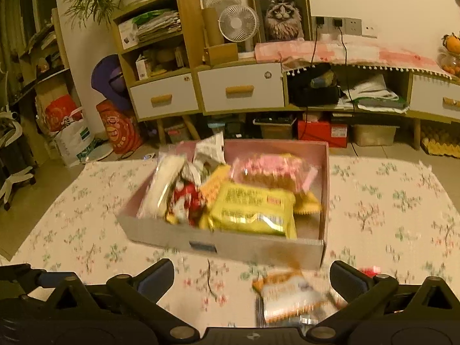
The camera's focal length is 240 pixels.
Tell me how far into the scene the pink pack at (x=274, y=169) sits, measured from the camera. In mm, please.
259 millimetres.
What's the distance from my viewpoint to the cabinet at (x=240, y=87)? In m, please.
0.92 metres.
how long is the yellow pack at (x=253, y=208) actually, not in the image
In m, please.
0.08 metres.
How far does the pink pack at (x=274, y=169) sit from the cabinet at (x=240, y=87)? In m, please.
0.80 metres.
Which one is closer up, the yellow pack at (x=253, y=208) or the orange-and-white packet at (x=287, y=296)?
The orange-and-white packet.
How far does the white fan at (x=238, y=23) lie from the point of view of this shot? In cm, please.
83 centimetres.
